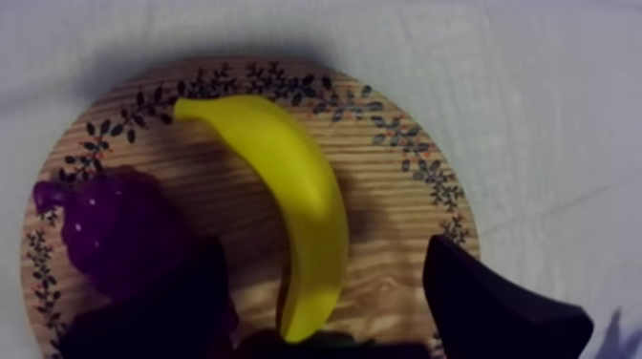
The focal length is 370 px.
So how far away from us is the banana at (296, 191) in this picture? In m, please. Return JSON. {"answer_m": 0.185}
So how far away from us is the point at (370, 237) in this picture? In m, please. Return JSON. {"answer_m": 0.236}
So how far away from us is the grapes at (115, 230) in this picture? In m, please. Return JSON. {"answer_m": 0.159}
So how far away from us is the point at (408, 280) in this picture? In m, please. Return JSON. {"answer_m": 0.243}
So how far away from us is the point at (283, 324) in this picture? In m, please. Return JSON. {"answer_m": 0.210}
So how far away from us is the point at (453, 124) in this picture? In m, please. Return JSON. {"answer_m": 0.248}
